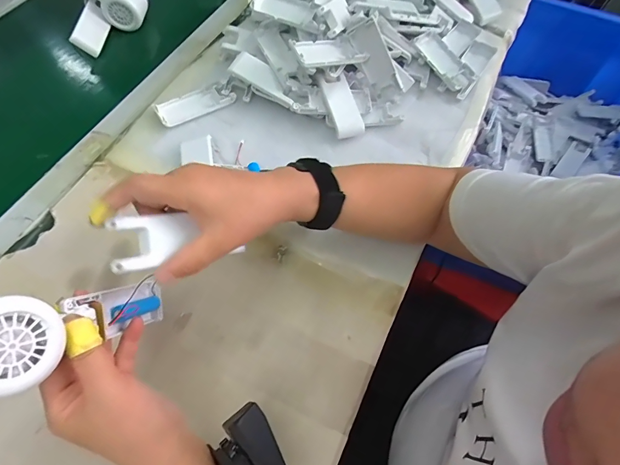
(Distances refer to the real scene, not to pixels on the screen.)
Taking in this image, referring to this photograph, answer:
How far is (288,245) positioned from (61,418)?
24.7 centimetres

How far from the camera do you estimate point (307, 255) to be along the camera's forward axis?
1.349 ft

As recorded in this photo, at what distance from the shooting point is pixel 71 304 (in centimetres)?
26.0

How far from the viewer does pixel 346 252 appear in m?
0.412

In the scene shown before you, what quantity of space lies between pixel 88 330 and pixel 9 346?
0.143 ft

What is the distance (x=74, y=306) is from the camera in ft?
0.855

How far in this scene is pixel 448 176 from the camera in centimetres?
35.9

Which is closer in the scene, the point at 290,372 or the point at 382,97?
the point at 290,372

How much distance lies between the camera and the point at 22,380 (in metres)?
0.215

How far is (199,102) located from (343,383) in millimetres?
393

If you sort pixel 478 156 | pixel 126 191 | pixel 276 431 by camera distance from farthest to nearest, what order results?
pixel 478 156 → pixel 276 431 → pixel 126 191

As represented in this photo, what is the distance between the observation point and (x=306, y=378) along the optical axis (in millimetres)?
356

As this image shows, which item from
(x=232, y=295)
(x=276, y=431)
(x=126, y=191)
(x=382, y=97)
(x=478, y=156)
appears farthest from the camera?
(x=478, y=156)

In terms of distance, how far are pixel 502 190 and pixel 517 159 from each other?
487 millimetres

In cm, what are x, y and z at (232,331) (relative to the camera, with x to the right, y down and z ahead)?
(-7.8, 10.0, 36.9)

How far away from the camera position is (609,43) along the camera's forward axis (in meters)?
0.645

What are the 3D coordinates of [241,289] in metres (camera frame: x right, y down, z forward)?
(-0.072, 0.061, 0.386)

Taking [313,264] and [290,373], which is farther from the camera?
[313,264]

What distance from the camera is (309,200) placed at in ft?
1.003

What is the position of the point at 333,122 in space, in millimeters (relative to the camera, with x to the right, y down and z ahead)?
(31, -144, 477)

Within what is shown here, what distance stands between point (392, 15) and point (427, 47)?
71 millimetres

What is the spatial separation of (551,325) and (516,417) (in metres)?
0.068

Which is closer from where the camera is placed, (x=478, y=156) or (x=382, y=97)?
(x=382, y=97)
